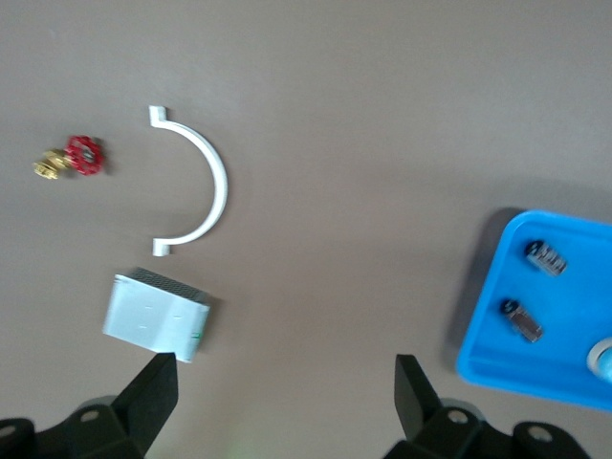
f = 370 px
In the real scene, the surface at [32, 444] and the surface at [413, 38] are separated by 49.6 cm, point to point.
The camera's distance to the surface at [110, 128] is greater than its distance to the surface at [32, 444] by 38.7 cm.
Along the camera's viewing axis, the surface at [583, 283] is 51.6 cm out.
